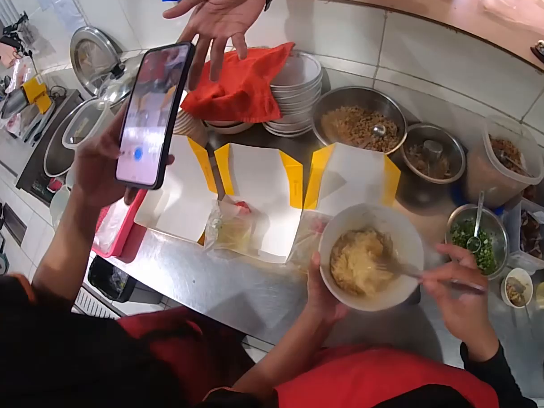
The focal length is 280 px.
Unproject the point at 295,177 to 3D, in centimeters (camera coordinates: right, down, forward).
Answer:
(4.3, -4.9, 50.7)

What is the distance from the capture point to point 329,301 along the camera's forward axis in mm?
376

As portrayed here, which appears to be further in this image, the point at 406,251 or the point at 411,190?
the point at 411,190

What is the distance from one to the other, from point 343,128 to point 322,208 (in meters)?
0.206

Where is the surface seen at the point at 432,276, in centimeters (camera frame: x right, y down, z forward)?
(17.9, 8.0, 26.7)

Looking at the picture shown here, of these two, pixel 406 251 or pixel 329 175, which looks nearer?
pixel 406 251

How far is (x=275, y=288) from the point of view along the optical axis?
1.864 feet

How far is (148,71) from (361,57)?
518 millimetres

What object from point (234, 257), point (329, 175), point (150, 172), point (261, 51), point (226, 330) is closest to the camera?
point (150, 172)

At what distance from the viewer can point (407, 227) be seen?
36.6 cm

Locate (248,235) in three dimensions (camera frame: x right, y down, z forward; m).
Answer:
(-0.051, 0.069, 0.603)

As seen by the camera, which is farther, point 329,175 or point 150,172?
point 329,175

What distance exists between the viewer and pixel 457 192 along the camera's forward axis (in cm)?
56.2

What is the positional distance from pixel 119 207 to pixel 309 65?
24.36 inches

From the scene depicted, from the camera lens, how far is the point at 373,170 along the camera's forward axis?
51.6 cm

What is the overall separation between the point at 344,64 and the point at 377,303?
55.5cm

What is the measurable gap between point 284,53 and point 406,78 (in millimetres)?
296

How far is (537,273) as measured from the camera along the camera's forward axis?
0.444 meters

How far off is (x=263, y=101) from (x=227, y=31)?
0.261 meters

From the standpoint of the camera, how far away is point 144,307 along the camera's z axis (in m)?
1.400

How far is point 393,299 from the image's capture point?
32.5 centimetres

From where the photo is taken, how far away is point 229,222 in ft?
1.873

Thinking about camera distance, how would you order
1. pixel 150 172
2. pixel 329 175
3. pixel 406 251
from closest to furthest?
pixel 150 172, pixel 406 251, pixel 329 175
